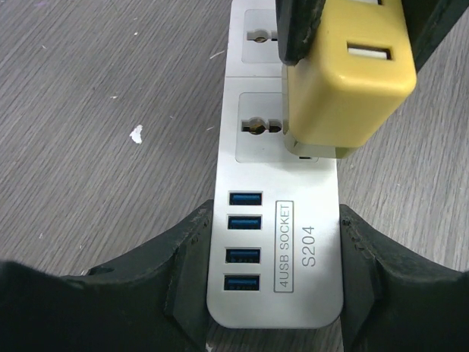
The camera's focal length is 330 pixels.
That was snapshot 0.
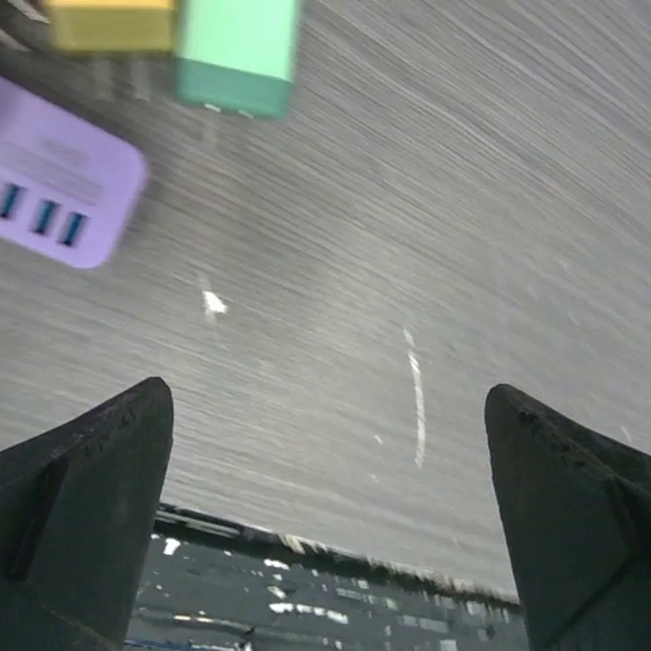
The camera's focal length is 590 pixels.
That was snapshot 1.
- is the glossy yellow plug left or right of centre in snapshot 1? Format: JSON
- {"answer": "left"}
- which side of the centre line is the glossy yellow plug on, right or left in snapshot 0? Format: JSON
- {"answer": "right"}
